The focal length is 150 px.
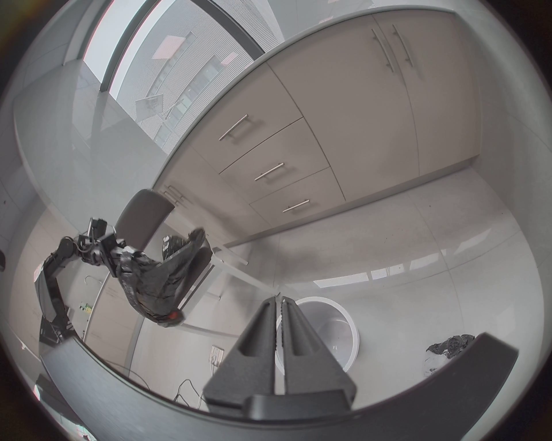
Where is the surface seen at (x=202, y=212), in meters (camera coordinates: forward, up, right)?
(0.889, 0.053, -0.476)

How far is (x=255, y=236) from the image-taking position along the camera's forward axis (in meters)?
1.101

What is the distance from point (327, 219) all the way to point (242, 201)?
495mm

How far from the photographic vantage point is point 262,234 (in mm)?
1069

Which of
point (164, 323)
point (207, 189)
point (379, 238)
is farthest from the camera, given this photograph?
point (207, 189)

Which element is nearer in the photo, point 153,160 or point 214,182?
point 214,182

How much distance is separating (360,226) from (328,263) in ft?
0.819

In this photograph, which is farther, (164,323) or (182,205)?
(182,205)

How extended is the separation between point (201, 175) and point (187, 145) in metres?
0.161

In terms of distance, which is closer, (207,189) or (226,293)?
(207,189)

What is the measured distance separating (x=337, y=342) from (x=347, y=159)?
2.284 feet

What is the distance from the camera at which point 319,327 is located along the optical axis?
1.624 ft

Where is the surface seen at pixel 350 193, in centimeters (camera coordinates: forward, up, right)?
(64.3, 12.4, 34.3)

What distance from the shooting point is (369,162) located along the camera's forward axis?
514mm

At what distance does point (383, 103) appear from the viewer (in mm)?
343

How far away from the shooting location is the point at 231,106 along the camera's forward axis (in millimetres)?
427

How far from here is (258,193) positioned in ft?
2.349

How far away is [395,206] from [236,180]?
2.603 feet

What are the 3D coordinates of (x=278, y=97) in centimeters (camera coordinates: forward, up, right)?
(39.8, 39.9, 0.6)

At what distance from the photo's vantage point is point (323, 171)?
584 mm

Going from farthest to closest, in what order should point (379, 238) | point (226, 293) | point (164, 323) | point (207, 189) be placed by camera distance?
1. point (226, 293)
2. point (207, 189)
3. point (379, 238)
4. point (164, 323)

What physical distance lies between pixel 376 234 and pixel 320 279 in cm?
33.2

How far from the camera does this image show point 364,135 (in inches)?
17.43
